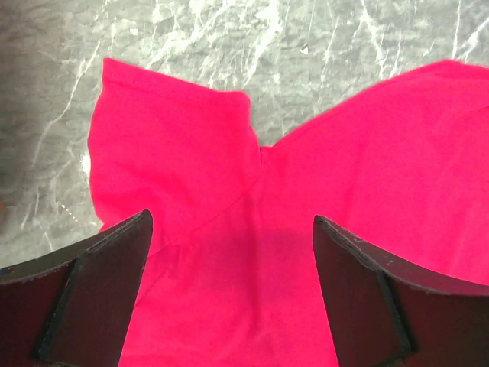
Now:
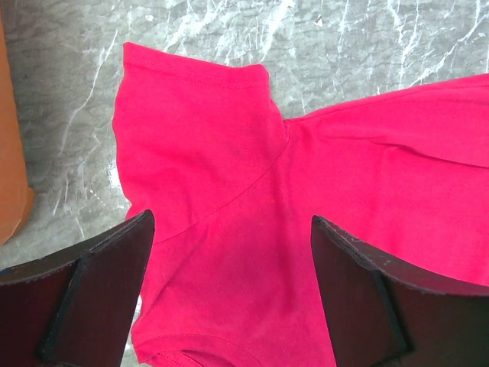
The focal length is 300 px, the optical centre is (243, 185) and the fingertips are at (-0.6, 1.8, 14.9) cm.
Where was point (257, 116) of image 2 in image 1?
[235, 141]
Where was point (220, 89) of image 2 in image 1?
[200, 111]
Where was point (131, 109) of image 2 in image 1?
[108, 126]
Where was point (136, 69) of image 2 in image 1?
[116, 85]
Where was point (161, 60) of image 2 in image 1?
[142, 77]
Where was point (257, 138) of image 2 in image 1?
[233, 163]
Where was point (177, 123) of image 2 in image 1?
[155, 142]
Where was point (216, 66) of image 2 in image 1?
[198, 88]
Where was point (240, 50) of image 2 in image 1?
[224, 72]
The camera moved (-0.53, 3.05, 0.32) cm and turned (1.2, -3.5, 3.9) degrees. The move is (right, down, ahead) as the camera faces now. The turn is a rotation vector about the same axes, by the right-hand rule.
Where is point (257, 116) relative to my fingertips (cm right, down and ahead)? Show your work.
Same point in image 1: (235, 141)
Lens distortion: small
With the camera's turn undone = (235, 141) rotated by (-1.2, 3.5, -3.9) degrees = (251, 147)
Shift in y = 147 - 116 = 31 px
Pixels from centre = 147 - 185 = -38 px
Depth = (focal length * move down - pixels from centre * move ahead) / shift = (300 * 3.05 - (-38) * 0.32) / 31 = (915 - (-12.16)) / 31 = 927.16 / 31 = 29.9 cm
Right of the camera = (x - centre x) * depth / focal length = (257 - 243) * 29.9 / 300 = 1.4 cm
Down from the camera = (y - centre y) * depth / focal length = (116 - 185) * 29.9 / 300 = -6.9 cm
Offset = (right, down, depth) - fingertips = (1.4, -6.9, 29.9) - (-0.6, 1.8, 14.9) = (2.0, -8.7, 15.0) cm
Between the fingers? no
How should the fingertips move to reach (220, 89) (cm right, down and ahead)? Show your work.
Same point in image 1: (200, 111)
Lens distortion: small
With the camera's turn undone = (200, 111) rotated by (-1.2, 3.5, -3.9) degrees = (214, 121)
Shift in y = 121 - 89 = 32 px
Pixels from centre = 121 - 185 = -64 px
Depth = (focal length * move down - pixels from centre * move ahead) / shift = (300 * 3.05 - (-64) * 0.32) / 32 = (915 - (-20.48)) / 32 = 935.48 / 32 = 29.2 cm
Right of the camera = (x - centre x) * depth / focal length = (220 - 243) * 29.2 / 300 = -2.2 cm
Down from the camera = (y - centre y) * depth / focal length = (89 - 185) * 29.2 / 300 = -9.3 cm
Offset = (right, down, depth) - fingertips = (-2.2, -9.3, 29.2) - (-0.6, 1.8, 14.9) = (-1.6, -11.1, 14.3) cm
Between the fingers? no
